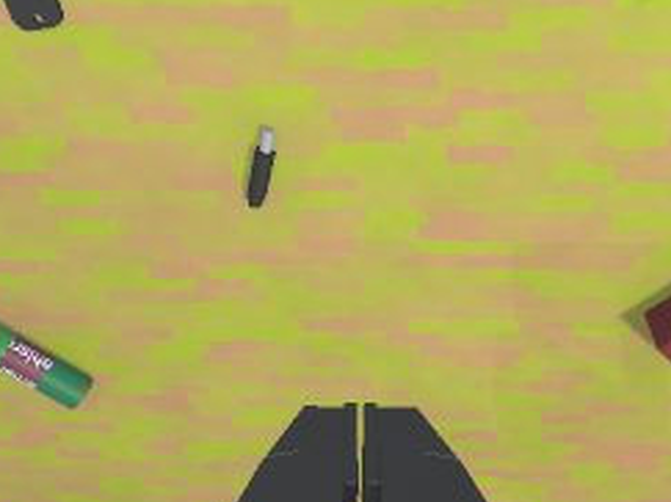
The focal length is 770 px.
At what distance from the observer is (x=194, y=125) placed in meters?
0.352

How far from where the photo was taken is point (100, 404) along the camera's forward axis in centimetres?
46.6

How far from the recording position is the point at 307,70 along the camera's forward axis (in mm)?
333

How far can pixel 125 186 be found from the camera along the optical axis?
37.4 cm
